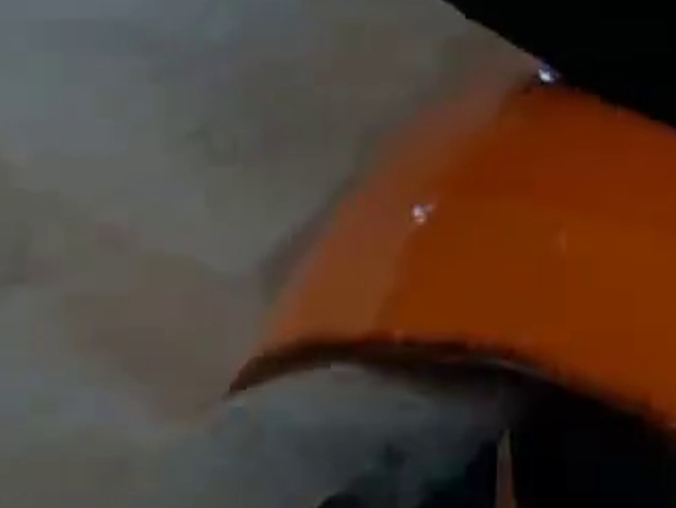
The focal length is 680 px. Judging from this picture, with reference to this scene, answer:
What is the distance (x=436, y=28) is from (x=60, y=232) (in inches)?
4.98

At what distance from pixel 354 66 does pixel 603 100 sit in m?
0.119

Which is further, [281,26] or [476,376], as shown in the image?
[281,26]

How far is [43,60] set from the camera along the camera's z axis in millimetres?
197

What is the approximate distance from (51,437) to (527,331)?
0.356 ft

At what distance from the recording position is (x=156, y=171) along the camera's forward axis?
181mm

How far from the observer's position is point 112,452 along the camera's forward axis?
0.474 ft

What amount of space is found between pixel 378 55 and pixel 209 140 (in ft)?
0.193

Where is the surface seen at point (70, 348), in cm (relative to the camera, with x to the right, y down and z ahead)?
(-5.6, 2.0, 15.5)

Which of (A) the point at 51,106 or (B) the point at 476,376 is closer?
(B) the point at 476,376

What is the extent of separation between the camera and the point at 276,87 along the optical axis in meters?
0.200

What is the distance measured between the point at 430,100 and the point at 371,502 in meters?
0.157

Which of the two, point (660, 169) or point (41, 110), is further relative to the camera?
point (41, 110)

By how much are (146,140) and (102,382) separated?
0.066 m

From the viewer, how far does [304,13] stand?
0.217 m

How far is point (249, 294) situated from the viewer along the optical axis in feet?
0.542

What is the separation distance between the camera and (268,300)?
0.165 metres

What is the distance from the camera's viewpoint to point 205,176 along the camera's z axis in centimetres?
18.2

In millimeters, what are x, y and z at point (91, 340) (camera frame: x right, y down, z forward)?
(-53, 19, 156)

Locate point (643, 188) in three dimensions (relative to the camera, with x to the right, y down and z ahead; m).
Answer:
(0.041, -0.009, 0.087)

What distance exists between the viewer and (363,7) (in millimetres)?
219
